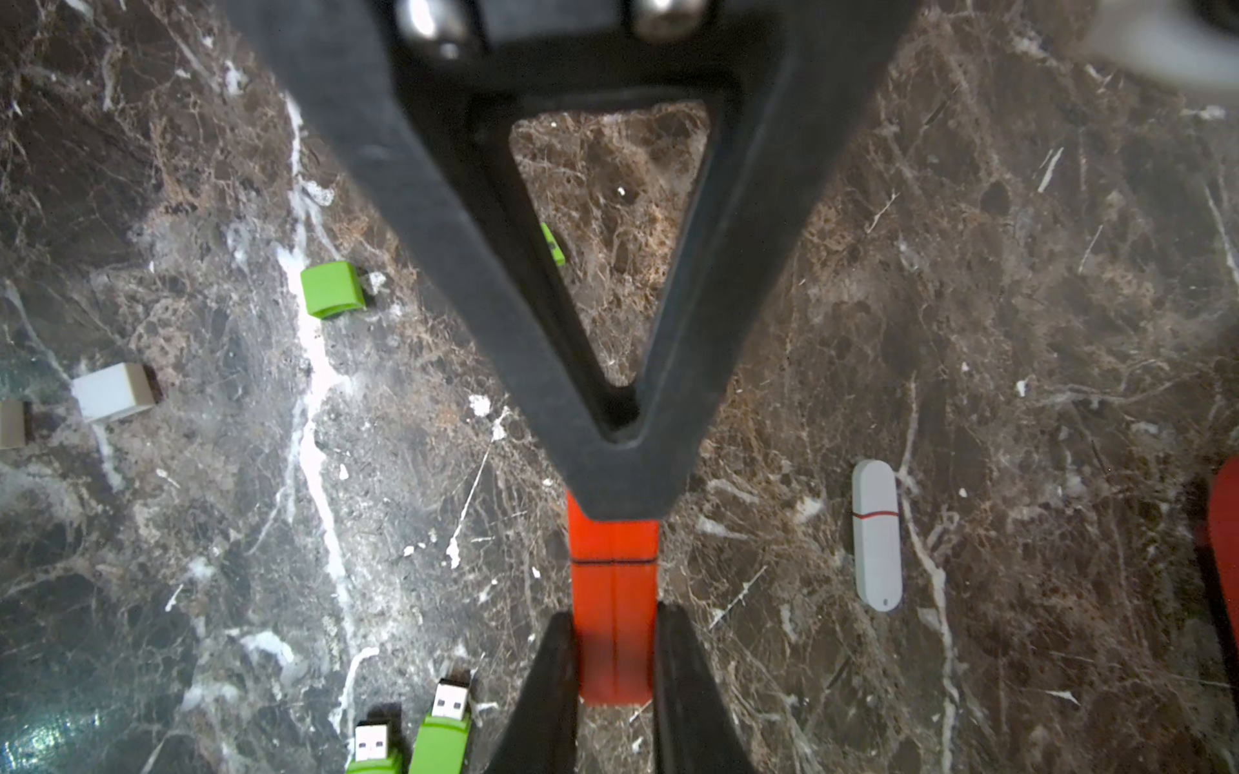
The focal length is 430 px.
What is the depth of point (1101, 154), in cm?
22.1
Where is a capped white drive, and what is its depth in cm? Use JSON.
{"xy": [875, 536], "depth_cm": 18.8}
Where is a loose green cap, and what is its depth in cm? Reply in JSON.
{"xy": [333, 287], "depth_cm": 16.7}
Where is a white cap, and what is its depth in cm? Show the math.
Position in the image: (111, 393)
Endpoints: (107, 367), (124, 416)
Apparent size = √((124 - 107)² + (416 - 367)²) = 52 px
Actual size ≈ 1.8 cm
Distance from the camera = focal length × actual size / apparent size = 430 × 1.8 / 52 = 14.9 cm
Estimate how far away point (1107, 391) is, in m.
0.215
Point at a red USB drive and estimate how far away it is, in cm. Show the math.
Position in the image: (612, 582)
Endpoints: (572, 600), (657, 596)
Apparent size = √((657 - 572)² + (600 - 596)²) = 85 px
Actual size ≈ 1.7 cm
Distance from the camera = focal length × actual size / apparent size = 430 × 1.7 / 85 = 8.6 cm
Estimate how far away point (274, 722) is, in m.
0.165
